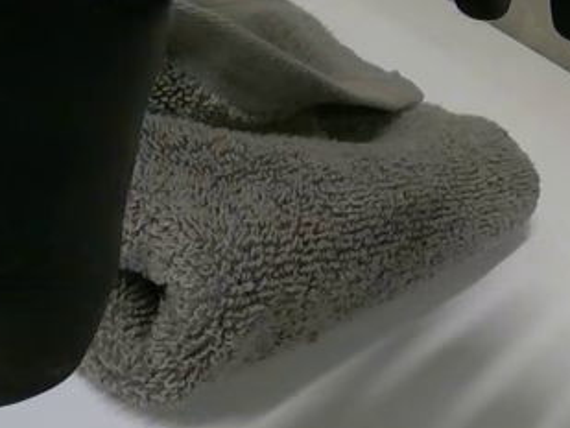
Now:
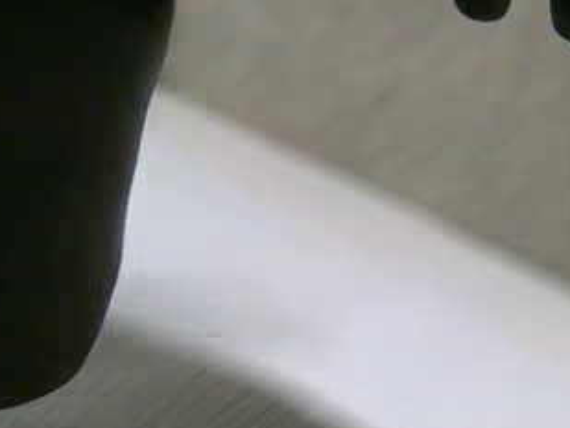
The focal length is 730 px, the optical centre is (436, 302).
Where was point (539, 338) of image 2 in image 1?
[479, 66]
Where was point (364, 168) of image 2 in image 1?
out of view
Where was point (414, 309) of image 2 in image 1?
[357, 21]
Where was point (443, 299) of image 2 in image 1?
[389, 21]
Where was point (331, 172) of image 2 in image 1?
out of view
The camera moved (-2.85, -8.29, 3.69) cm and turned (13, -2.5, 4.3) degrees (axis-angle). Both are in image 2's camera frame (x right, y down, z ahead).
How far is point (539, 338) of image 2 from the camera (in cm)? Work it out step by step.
Same point in image 1: (479, 66)
Lens distortion: small
Without the rotation = (479, 66) rotated by (-13, 2.5, -4.3) degrees = (497, 235)
Disparity in y = 235 - 338 = -103 px
Pixels from centre = 235 - 302 = -67 px
Depth = (focal length * move down - pixels from centre * move ahead) / disparity = (730 * (-8.29) - (-67) * 3.69) / (-103) = (-6051.7 - (-247.23)) / (-103) = -5804.47 / (-103) = 56.4 cm
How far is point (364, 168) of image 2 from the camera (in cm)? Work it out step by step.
Same point in image 1: out of view, so can't triangulate
Depth ≈ 78.1 cm
